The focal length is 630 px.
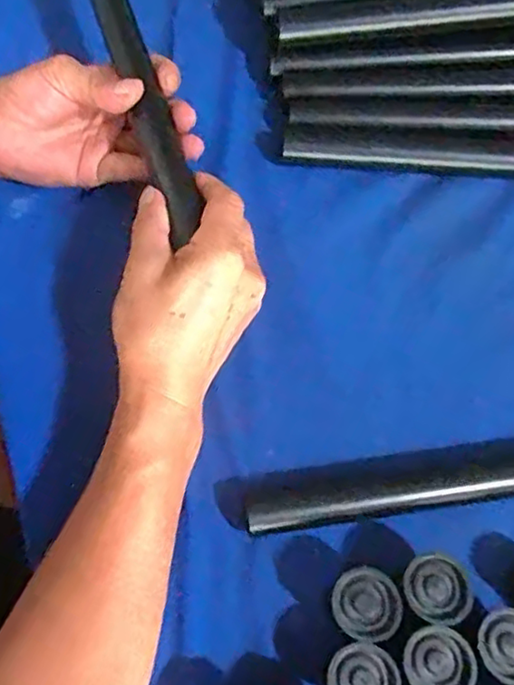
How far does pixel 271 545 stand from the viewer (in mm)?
363

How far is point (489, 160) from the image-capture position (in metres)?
0.46

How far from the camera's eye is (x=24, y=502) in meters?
0.36

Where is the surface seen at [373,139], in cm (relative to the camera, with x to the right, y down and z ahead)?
(7.9, -14.3, 46.6)

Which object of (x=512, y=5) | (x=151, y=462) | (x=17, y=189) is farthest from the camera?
(x=512, y=5)

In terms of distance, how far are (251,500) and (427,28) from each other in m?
0.36

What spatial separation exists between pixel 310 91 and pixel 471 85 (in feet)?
0.38

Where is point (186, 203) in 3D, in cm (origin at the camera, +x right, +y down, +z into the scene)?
(-4.5, -8.4, 38.4)

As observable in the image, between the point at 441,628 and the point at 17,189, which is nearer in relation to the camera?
the point at 441,628

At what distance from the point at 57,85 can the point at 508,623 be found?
0.40m

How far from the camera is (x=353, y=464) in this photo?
15.11 inches

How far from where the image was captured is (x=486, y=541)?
0.38m

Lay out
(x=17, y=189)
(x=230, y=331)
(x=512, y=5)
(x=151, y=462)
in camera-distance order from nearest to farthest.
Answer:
1. (x=151, y=462)
2. (x=230, y=331)
3. (x=17, y=189)
4. (x=512, y=5)

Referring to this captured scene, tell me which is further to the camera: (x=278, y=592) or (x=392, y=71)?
(x=392, y=71)

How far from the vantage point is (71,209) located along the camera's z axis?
0.43 meters

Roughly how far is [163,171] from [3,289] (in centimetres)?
14.0

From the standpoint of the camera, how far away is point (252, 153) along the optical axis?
47.7 centimetres

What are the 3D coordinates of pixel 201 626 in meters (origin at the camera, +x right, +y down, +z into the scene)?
(-0.032, 0.159, 0.343)

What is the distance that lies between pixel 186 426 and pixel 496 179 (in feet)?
0.94

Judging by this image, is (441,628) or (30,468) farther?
(30,468)

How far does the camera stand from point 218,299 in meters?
0.33

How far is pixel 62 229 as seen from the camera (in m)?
0.43

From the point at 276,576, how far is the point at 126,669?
10.5 cm
